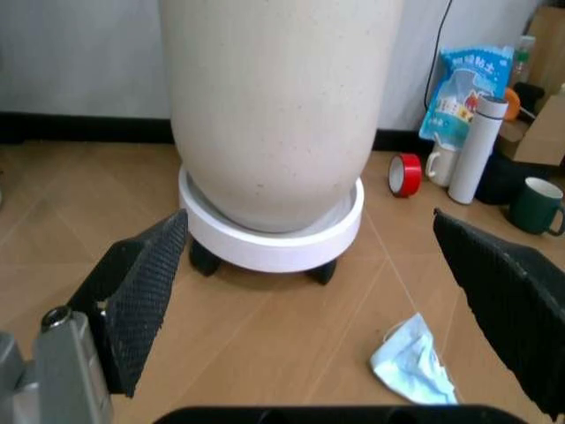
Between the blue-and-white printed plastic pouch at 466,87 and point 353,382, the distance is 30 inches.
The camera depth at the blue-and-white printed plastic pouch at 466,87 is 33 inches.
From where the picture was taken, point 17,303 is about 18 inches away.
Subtracting the depth of point 353,382 from that of point 16,67 gives 14 inches.
Looking at point 239,217 and point 354,24, what sits nearer the lens is point 354,24.
Point 33,83 sits 32 inches from the camera.
